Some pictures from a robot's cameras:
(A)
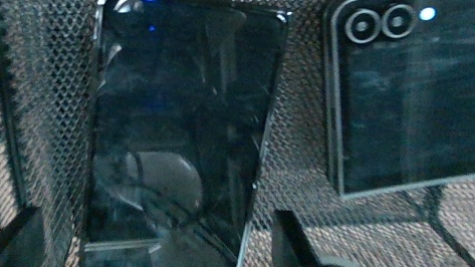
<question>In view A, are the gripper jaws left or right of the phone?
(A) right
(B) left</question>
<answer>(B)</answer>
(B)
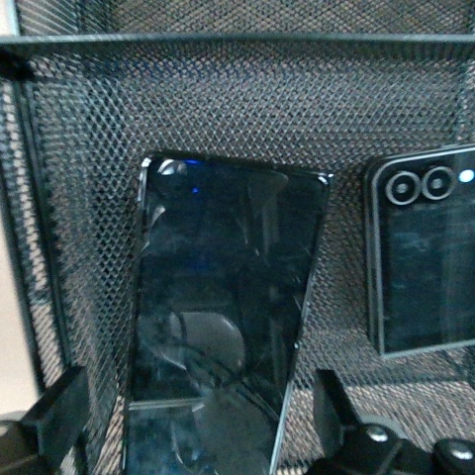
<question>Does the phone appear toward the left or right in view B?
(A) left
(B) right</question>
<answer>(B)</answer>
